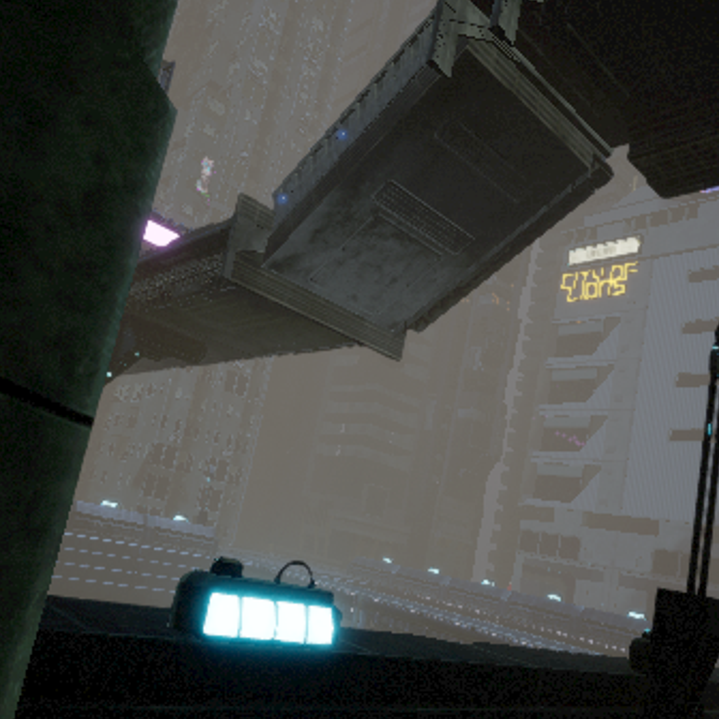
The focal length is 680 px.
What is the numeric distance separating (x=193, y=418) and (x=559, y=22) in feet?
199

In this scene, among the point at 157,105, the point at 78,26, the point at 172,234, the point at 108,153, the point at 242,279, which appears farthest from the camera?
the point at 172,234

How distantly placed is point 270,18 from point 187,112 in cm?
1321

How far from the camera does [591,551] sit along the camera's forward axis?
75.5 metres

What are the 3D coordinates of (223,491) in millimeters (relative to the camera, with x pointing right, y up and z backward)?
(-13865, -13365, -67458)

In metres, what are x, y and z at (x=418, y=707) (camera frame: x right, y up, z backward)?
(0.46, -2.80, -5.31)

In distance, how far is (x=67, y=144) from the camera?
1.09 meters

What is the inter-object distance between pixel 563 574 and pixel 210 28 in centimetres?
7433

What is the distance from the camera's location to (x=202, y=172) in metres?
70.4

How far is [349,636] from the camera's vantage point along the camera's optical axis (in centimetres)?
592

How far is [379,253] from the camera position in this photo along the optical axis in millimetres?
15519

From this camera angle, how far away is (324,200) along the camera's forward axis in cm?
1408

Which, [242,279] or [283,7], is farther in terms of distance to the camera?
[283,7]

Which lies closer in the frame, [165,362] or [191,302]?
[191,302]

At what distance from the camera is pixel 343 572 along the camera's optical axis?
69.7 m

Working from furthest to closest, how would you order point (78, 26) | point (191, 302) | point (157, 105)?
point (191, 302) > point (157, 105) > point (78, 26)

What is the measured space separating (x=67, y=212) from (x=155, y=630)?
3.78 m

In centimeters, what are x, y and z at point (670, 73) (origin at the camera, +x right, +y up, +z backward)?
(491, 450, -1166)

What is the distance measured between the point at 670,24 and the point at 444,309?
8.25 meters

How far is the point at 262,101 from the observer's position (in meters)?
74.5

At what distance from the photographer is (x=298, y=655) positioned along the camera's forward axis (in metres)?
4.67

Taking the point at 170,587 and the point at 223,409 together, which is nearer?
the point at 170,587

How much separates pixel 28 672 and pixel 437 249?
13.5 metres
